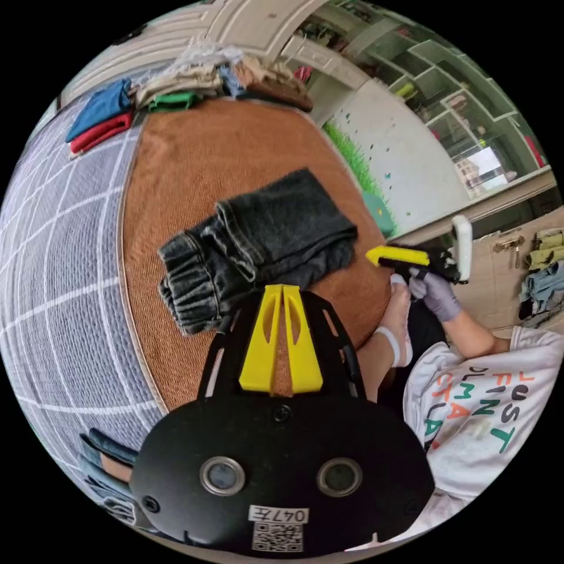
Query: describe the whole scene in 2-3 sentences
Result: Folded dark denim lies on a brown cloth on a bed, with a blue-grey checked cover to the left and piles of folded clothes at the far end. A person in a white printed shirt and a grey glove sits on the right holding a black and yellow gripper. Shelves and white cabinets are in the background.
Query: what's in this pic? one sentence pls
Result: A fisheye view of a gripper over a folded pair of dark jeans on a bed, with a person holding another gripper at the right.
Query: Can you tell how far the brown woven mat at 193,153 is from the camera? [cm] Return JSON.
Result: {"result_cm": 38.1}
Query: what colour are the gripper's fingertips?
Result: Bright yellow
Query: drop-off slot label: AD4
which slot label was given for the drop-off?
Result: The drop-off slot is AD4.
